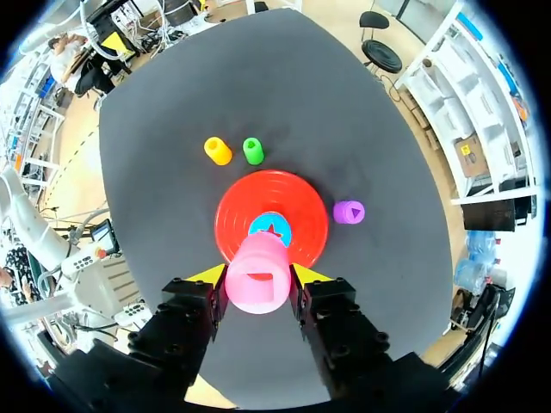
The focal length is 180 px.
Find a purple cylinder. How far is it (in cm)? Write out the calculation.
Location: (349, 211)
Edges: (348, 200), (348, 224)
Size in the image = 224 − 200 = 24 px
True size ≈ 3.2 cm
Depth = focal length × true size / size in the image = 180 × 3.2 / 24 = 24.0 cm
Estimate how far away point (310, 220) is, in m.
0.256
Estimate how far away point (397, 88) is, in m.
1.008
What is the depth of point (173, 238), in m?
0.286
